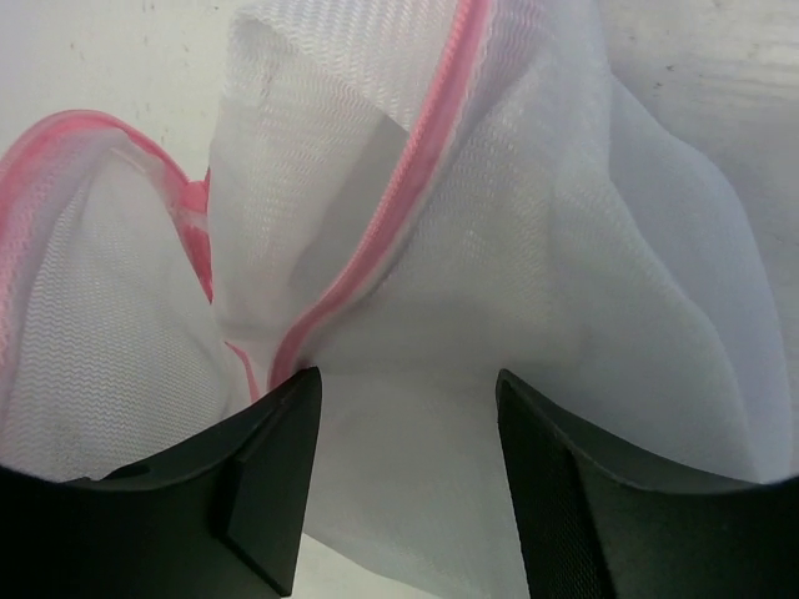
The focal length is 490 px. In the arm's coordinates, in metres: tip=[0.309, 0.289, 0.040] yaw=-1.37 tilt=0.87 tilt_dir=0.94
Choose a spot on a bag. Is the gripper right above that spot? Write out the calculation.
Bag: at (415, 224)
Spot straight below the gripper: (414, 361)
Offset right in the image ≈ 0.008 m
Offset up in the image ≈ 0.043 m
Image right, in the arm's axes = (cos(yaw), sin(yaw)) = (cos(-1.37), sin(-1.37)) = (0.199, -0.980)
Image up, in the arm's axes = (-sin(yaw), cos(yaw)) = (0.980, 0.199)
Move = offset right * image right + offset up * image up = 0.008 * (0.199, -0.980) + 0.043 * (0.980, 0.199) = (0.044, 0.001) m
Target = tip + move = (0.309, 0.289) + (0.044, 0.001) = (0.353, 0.290) m
Distance to move = sqrt(0.044^2 + 0.001^2) = 0.044 m
Lined up (within 0.02 m)? 0.044 >= 0.02, so no
